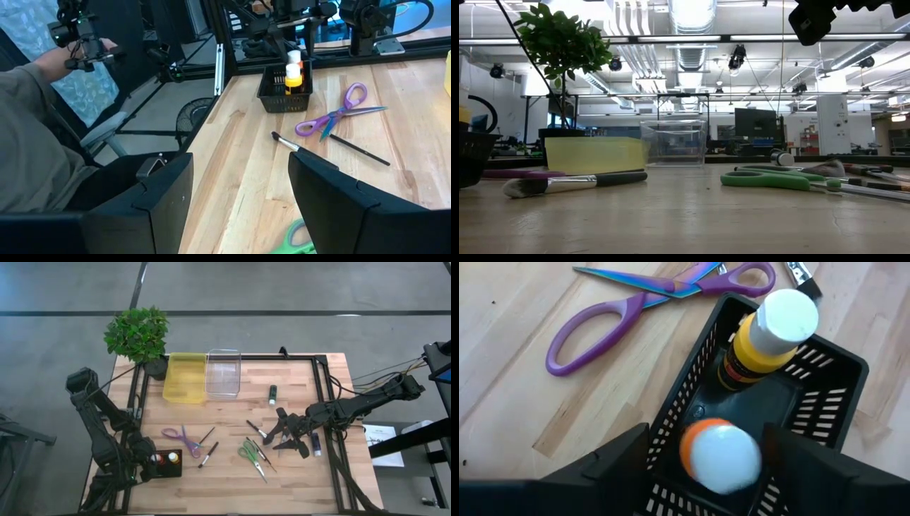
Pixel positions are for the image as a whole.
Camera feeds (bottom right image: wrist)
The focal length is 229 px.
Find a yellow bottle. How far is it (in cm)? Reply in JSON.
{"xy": [765, 340], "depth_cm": 10.5}
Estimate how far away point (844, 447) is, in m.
0.196
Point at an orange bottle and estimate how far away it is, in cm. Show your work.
Position in the image: (719, 456)
Edges: (702, 484), (737, 427)
Size in the image = sqrt((737 - 702)^2 + (484 - 427)^2) = 67 px
True size ≈ 2.6 cm
Distance from the camera = focal length * true size / size in the image = 229 * 2.6 / 67 = 8.9 cm
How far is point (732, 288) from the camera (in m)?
0.199
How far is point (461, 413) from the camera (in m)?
0.174
